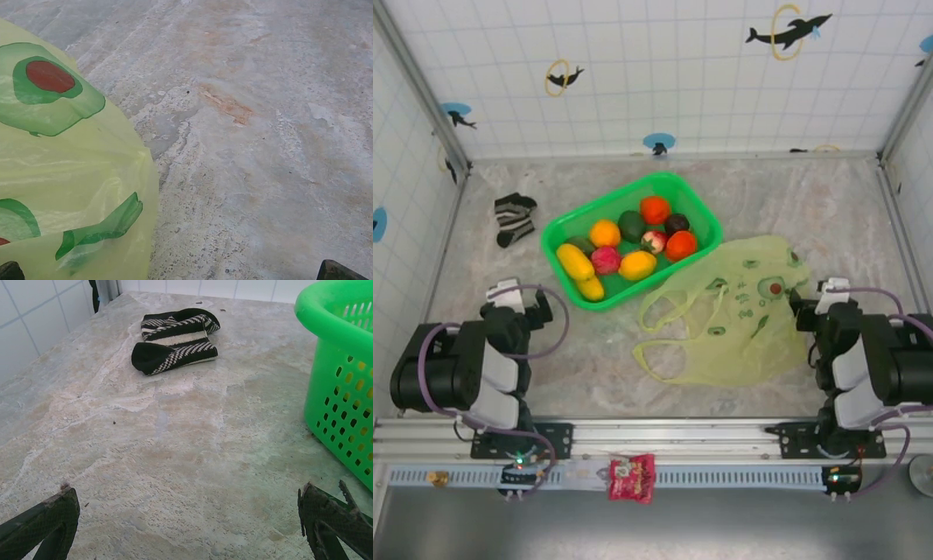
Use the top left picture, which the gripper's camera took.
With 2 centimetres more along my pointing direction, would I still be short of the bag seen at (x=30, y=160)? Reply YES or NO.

YES.

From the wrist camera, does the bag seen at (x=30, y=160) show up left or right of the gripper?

My answer: left.

